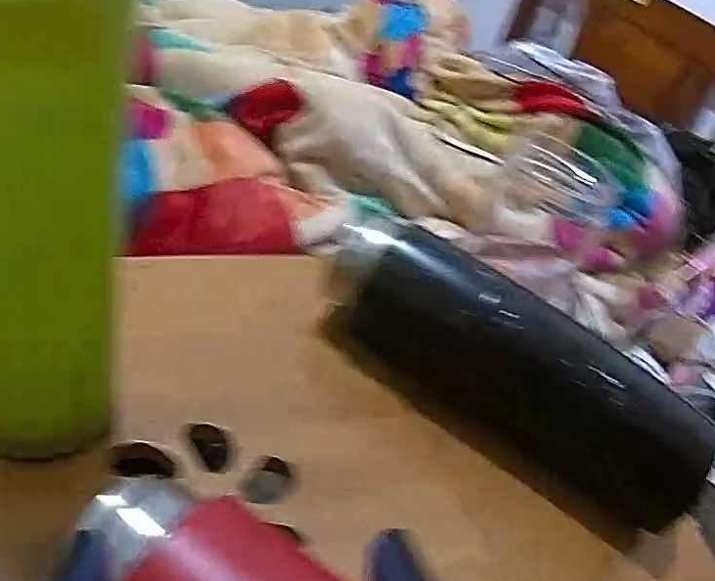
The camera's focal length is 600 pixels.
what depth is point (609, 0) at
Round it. about 136 cm
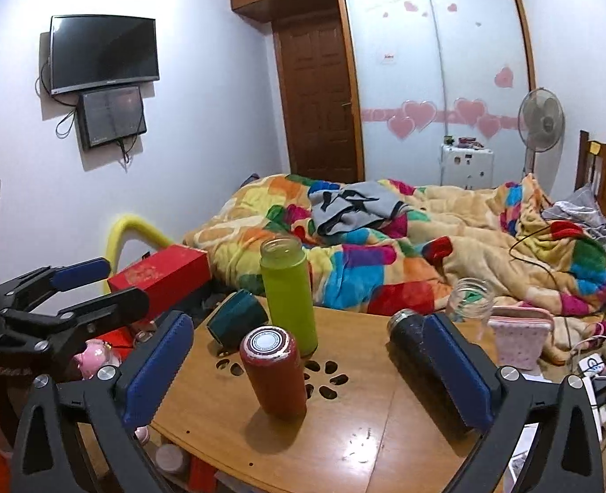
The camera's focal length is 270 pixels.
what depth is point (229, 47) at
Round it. about 190 cm
